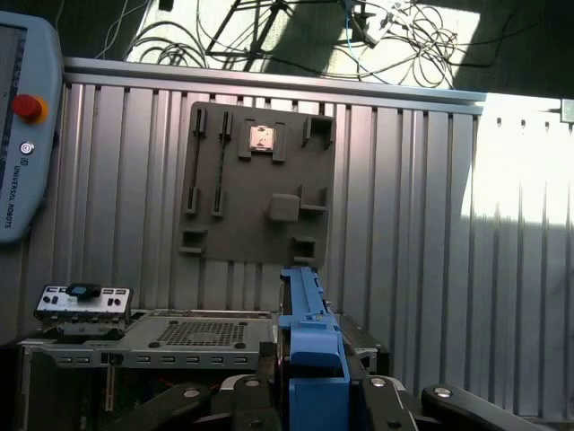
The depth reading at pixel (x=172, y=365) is 32 cm.
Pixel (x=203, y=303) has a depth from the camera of 50 cm.
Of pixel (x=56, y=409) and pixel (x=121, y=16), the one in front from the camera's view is pixel (x=56, y=409).
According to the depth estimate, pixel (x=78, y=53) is 133 cm from the camera.
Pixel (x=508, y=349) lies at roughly 53 cm from the camera.
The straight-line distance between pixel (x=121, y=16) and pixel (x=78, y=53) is 22 cm.
